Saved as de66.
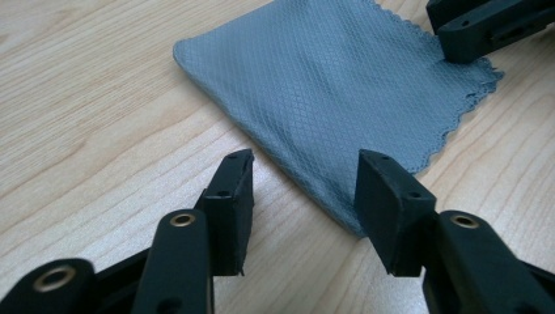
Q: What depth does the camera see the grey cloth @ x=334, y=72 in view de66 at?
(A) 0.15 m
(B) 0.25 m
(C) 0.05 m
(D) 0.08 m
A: A
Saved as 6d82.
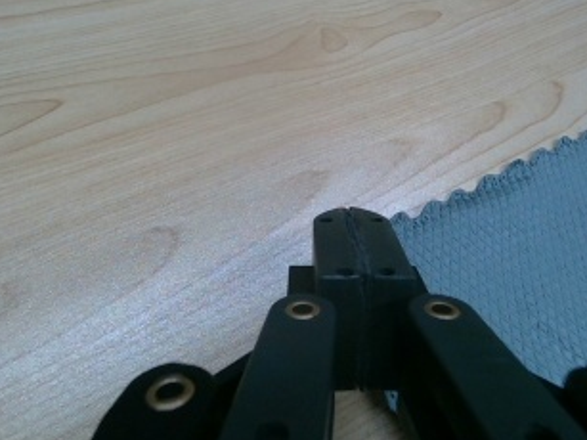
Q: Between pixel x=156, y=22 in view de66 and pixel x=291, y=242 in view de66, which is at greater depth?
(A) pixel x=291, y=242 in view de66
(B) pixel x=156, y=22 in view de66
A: B
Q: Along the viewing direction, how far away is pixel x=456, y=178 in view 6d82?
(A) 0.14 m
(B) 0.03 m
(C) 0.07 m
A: A
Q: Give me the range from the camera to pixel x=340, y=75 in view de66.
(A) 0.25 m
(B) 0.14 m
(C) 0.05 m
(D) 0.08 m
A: B
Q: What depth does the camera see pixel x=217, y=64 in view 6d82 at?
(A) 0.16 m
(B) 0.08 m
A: A
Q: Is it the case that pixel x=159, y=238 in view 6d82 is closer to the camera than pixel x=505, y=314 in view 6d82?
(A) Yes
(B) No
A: B
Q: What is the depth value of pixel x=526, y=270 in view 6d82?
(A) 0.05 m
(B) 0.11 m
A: B
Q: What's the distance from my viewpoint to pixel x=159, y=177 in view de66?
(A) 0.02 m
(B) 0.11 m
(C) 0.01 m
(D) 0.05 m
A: B
